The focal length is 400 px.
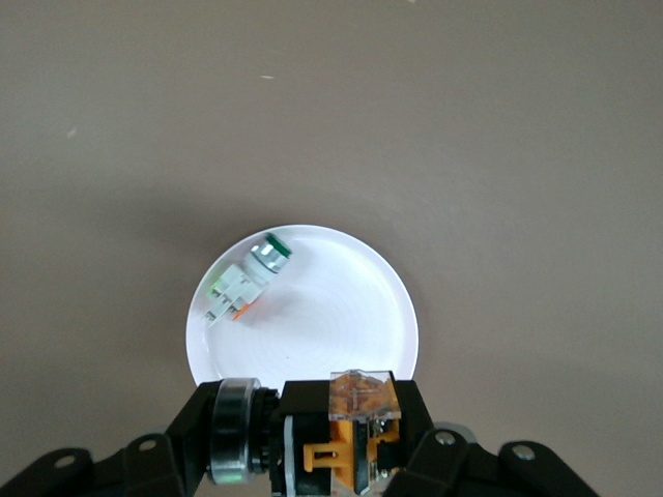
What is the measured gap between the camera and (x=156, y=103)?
1.084 ft

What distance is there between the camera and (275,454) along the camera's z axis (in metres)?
0.128

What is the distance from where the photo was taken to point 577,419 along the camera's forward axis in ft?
1.123

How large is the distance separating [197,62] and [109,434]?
328mm

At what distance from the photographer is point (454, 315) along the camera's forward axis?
339 millimetres

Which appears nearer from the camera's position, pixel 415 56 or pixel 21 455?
pixel 415 56

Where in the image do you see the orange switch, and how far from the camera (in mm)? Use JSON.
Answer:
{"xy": [347, 430], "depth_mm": 127}

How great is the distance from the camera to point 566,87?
1.072 feet

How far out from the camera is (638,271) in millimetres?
334

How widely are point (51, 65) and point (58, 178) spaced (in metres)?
0.093

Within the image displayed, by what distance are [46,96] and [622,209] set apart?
1.606ft

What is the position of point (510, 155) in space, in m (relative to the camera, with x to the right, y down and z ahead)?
(0.146, -0.078, 0.330)

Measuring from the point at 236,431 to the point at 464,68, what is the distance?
0.318 m

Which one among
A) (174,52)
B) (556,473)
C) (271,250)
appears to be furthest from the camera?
(174,52)

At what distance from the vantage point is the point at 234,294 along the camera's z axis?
301mm

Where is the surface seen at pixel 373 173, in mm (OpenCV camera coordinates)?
(33, -64, 333)

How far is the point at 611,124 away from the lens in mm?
328

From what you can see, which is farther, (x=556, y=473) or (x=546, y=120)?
(x=546, y=120)
